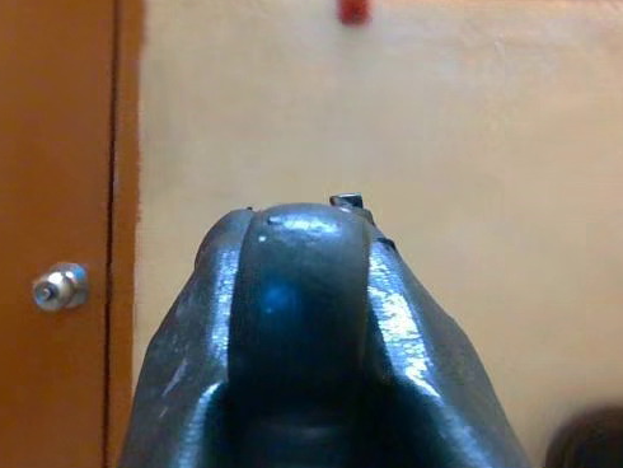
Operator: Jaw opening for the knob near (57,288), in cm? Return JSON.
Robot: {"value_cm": 6.6}
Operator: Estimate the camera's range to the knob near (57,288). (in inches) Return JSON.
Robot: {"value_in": 24.3}
